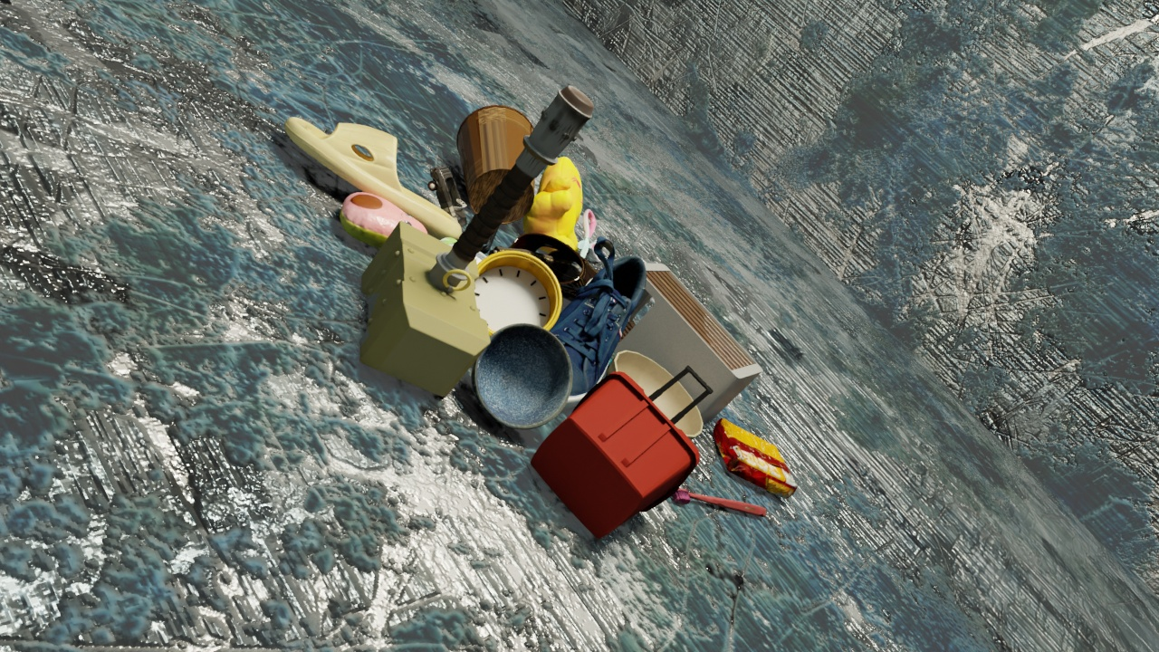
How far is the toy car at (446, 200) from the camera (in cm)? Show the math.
Opposite edges: (434, 167), (464, 226)
Actual size across the line of sight ≈ 9.4 cm
Size in pixels = sqrt((464 - 434)^2 + (226 - 167)^2) = 66 px
Focal length ≈ 830 px
Depth = focal length * actual size / size in pixels = 830 * 9.4 / 66 = 118.2 cm
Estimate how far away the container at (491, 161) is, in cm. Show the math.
Opposite edges: (499, 105), (503, 223)
Actual size across the line of sight ≈ 18.7 cm
Size in pixels = sqrt((503 - 499)^2 + (223 - 105)^2) = 118 px
Depth = focal length * actual size / size in pixels = 830 * 18.7 / 118 = 131.5 cm
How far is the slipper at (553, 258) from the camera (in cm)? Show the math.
Opposite edges: (518, 237), (577, 292)
Actual size across the line of sight ≈ 12.0 cm
Size in pixels = sqrt((577 - 518)^2 + (292 - 237)^2) = 81 px
Depth = focal length * actual size / size in pixels = 830 * 12.0 / 81 = 123.0 cm
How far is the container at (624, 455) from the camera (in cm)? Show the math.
Opposite edges: (566, 506), (664, 414)
Actual size across the line of sight ≈ 15.0 cm
Size in pixels = sqrt((664 - 566)^2 + (506 - 414)^2) = 134 px
Depth = focal length * actual size / size in pixels = 830 * 15.0 / 134 = 92.9 cm
